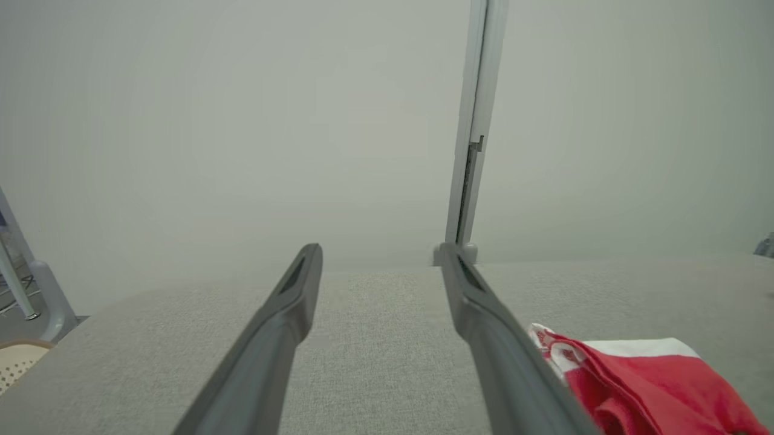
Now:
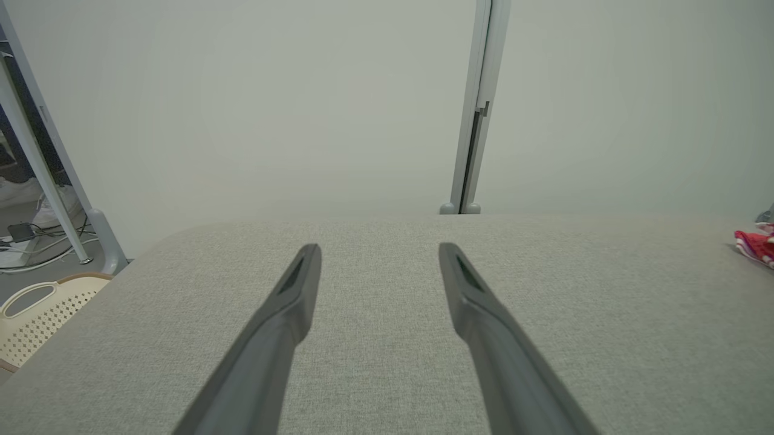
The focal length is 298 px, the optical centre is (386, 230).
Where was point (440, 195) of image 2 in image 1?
[433, 236]
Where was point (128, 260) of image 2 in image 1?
[79, 317]
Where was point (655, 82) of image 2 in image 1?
[652, 114]
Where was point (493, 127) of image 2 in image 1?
[487, 163]
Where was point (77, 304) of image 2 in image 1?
[10, 378]
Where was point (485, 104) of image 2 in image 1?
[479, 138]
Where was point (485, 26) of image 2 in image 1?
[477, 58]
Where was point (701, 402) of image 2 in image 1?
out of view
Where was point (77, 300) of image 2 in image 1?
[10, 372]
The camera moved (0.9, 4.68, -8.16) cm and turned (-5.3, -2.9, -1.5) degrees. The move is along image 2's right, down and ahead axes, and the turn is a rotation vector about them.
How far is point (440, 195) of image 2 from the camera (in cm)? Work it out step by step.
Same point in image 1: (433, 236)
Lens distortion: small
Corrected for the turn = (433, 236) rotated by (5.3, 2.9, 1.5) degrees = (449, 210)
Shift in y = 210 − 195 = 15 px
Pixels from centre = 210 − 230 = -20 px
Depth = (focal length × move down − pixels from centre × move ahead) / shift = (298 × 4.68 − (-20) × (-8.16)) / 15 = (1394.64 − 163.2) / 15 = 1231.44 / 15 = 82.1 cm
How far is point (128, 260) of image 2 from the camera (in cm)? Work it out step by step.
Same point in image 1: (79, 317)
Lens distortion: too large to triangulate
Depth by eye ≈ 89.4 cm
